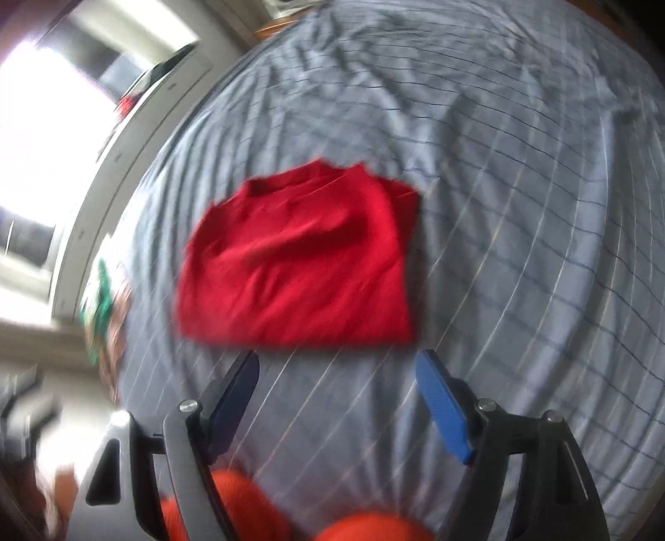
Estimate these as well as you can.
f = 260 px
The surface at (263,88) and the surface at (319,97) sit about 7.8 in from each other.
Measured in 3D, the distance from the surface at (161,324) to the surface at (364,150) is 18.4 in.
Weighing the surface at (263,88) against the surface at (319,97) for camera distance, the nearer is the surface at (319,97).
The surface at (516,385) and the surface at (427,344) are 4.6 in apart.
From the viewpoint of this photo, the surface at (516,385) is 8.1 in away.
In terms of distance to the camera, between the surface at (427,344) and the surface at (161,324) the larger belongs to the surface at (161,324).
